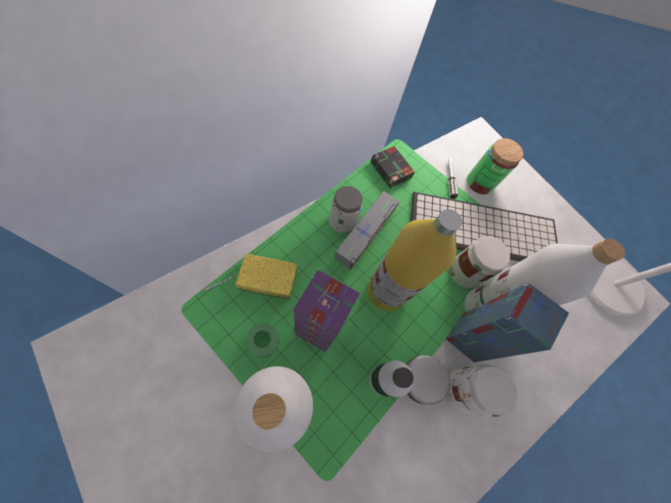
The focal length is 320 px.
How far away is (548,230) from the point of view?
0.772 m

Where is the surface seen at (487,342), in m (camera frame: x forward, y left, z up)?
(0.550, -0.261, -0.156)

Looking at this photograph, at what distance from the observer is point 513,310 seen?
0.465 metres

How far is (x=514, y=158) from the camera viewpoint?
0.706 meters

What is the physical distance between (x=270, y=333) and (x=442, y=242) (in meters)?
0.361

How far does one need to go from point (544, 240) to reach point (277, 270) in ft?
2.058

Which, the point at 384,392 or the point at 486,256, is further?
the point at 486,256

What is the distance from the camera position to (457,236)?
0.737 metres

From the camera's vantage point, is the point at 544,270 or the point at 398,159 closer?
the point at 544,270

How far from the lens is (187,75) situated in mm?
664

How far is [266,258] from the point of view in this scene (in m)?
0.653

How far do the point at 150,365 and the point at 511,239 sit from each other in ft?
2.632

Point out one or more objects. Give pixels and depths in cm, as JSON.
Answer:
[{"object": "bottle", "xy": [414, 260], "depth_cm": 44.9}, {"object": "screwdriver", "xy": [452, 182], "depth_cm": 79.8}, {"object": "box", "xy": [366, 230], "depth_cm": 69.4}, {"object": "can", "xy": [429, 380], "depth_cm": 58.7}]

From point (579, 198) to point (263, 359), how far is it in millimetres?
1807

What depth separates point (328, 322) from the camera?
0.428 metres

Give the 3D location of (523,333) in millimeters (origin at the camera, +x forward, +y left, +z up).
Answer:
(463, -272, -118)

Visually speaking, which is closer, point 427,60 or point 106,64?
point 106,64

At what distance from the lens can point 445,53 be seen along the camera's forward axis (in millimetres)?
2006
